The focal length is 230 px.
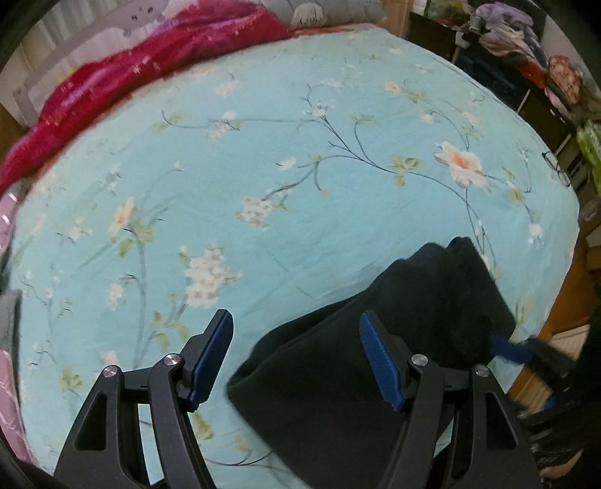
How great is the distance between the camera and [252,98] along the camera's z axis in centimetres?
36.4

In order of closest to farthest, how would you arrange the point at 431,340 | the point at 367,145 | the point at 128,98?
the point at 431,340
the point at 367,145
the point at 128,98

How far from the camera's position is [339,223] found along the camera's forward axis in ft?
0.81

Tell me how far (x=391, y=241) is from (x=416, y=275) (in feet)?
0.29

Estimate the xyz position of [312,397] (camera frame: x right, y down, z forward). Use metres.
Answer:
(0.011, 0.098, 0.136)

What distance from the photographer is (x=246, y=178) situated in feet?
0.92

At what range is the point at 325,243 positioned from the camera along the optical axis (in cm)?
24.0

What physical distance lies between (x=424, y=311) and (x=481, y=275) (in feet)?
0.27

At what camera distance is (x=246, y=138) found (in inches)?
12.29

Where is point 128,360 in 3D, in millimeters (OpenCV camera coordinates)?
(-190, 122, 193)

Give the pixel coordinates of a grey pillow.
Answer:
[322,14]

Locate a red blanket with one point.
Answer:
(131, 75)

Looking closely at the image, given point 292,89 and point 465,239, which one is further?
point 292,89

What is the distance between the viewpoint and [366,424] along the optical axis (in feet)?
0.41

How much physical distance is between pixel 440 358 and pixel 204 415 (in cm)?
21.8

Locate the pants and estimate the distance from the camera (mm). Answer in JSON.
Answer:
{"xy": [338, 370], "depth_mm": 141}

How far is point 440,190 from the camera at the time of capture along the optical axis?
25.9cm

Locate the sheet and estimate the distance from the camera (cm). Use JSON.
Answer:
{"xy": [262, 169], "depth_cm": 28.5}

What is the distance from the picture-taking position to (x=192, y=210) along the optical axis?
10.43 inches

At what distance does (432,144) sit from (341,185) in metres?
0.19

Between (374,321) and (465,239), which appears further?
(465,239)
